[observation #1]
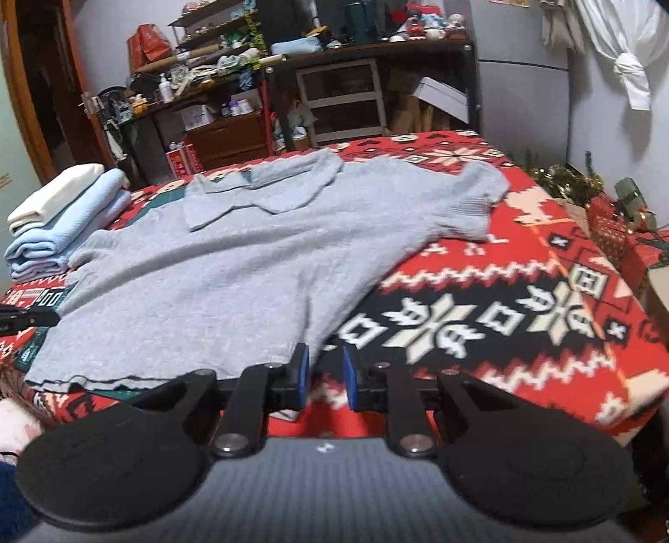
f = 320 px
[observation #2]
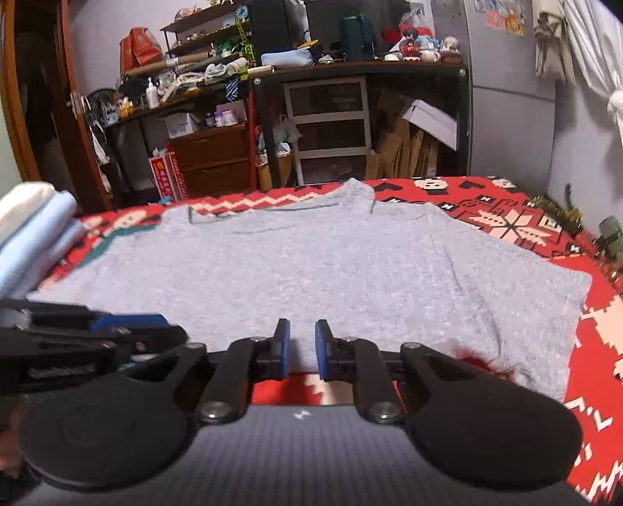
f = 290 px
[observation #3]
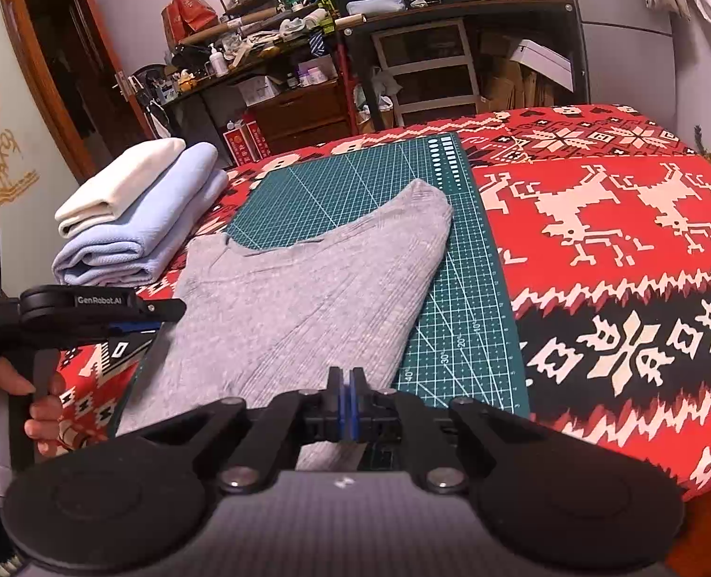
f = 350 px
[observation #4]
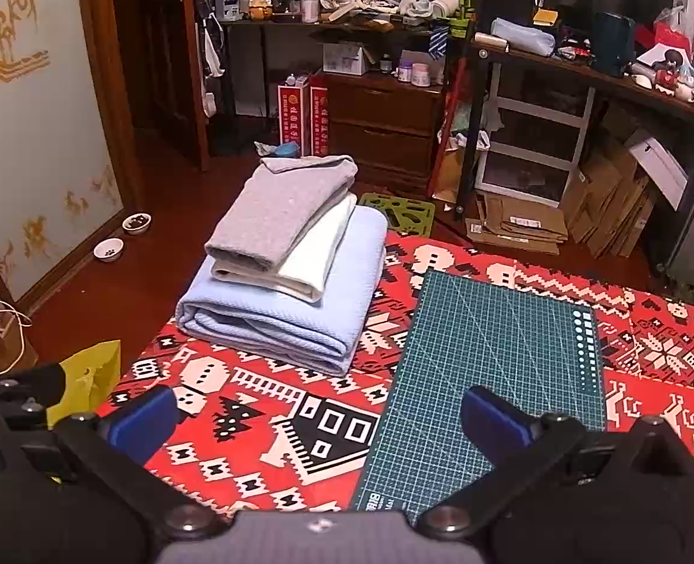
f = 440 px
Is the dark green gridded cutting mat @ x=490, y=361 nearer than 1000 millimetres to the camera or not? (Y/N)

Y

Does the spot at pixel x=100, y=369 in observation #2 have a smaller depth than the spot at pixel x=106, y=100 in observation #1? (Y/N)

Y

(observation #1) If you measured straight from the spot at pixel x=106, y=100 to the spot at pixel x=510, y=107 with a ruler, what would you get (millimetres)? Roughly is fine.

2576 millimetres

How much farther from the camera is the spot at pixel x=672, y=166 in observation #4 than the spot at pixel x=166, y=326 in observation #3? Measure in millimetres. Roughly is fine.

1043 millimetres

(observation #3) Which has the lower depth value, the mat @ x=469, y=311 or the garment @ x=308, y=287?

the mat

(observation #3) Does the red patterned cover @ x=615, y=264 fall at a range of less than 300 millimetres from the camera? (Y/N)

Y

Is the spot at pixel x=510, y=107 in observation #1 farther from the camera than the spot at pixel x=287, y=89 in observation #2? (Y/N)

N

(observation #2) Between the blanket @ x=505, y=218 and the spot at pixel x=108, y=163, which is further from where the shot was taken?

the spot at pixel x=108, y=163

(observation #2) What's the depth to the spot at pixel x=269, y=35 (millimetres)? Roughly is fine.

1080 millimetres

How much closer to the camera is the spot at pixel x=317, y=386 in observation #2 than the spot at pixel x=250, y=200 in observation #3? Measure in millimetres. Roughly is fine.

305 millimetres

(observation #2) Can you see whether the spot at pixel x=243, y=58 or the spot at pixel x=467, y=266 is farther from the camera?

the spot at pixel x=243, y=58

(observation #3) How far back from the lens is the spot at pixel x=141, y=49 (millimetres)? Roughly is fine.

1613 millimetres

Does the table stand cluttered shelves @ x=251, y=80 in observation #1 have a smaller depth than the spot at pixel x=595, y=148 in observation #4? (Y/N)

Y

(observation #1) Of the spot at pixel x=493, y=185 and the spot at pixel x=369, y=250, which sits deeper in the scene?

the spot at pixel x=493, y=185

